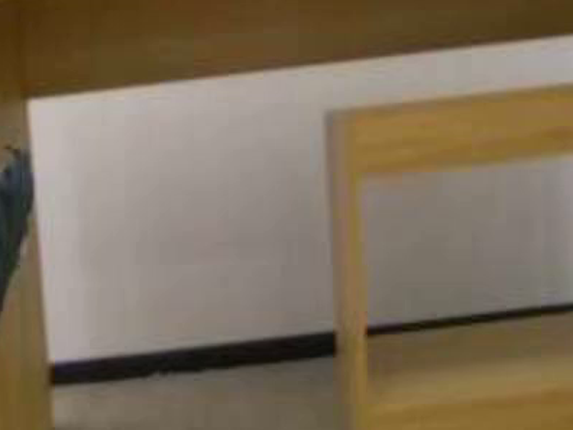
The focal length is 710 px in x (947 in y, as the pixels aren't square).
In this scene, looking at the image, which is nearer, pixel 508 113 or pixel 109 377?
pixel 508 113

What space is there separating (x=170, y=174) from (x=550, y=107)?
0.935 meters

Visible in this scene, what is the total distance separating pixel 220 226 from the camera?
1.750 meters

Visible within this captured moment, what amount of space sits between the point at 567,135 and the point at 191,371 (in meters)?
1.002

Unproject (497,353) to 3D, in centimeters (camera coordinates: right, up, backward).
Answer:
(40.5, -20.1, -137.1)

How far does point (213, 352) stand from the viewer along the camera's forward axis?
1.757 metres

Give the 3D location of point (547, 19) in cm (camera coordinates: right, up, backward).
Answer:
(53.3, 30.1, -143.5)

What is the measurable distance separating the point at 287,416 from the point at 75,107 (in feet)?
2.553

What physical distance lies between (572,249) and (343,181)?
2.672 feet

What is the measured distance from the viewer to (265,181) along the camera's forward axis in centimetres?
175.1

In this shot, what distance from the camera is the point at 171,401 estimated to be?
1575mm

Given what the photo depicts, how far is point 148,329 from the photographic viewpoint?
5.740 ft

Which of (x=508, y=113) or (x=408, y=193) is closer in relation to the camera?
(x=508, y=113)

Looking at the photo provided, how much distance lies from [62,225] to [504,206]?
1.093m

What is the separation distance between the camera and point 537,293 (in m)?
1.747

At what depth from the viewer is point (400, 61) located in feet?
5.721

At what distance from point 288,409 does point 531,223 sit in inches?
28.01

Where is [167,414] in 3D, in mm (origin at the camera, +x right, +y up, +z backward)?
(-260, -322, -1509)

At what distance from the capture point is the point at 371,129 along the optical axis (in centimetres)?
114.0

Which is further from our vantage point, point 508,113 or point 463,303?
point 463,303

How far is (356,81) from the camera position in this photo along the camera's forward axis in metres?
1.742
